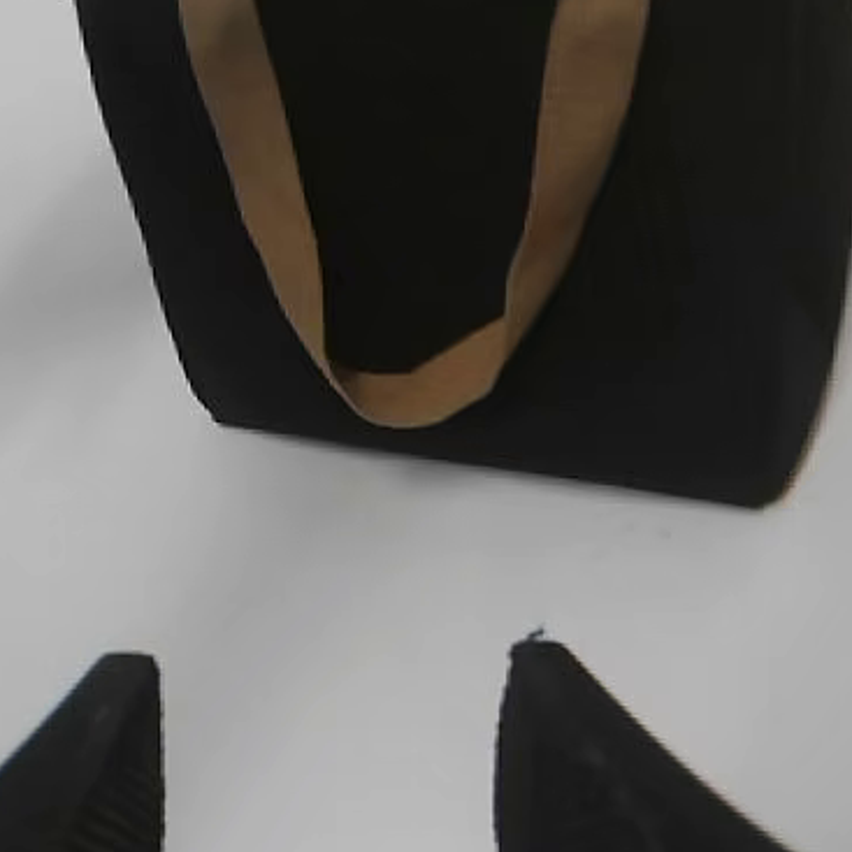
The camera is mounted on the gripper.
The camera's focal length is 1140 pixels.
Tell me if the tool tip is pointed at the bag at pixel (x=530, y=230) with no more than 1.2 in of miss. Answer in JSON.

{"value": false}

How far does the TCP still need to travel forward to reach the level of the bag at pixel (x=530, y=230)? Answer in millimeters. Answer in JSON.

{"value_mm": 250}

